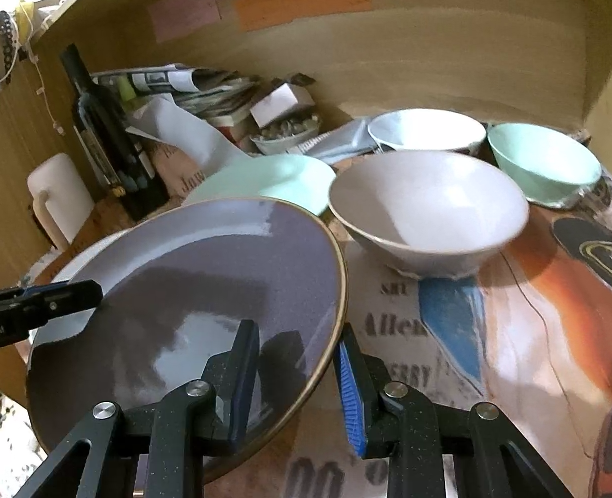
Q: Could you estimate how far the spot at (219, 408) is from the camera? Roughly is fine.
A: 7 centimetres
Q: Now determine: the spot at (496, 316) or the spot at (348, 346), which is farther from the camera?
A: the spot at (496, 316)
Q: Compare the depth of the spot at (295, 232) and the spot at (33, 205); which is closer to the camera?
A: the spot at (295, 232)
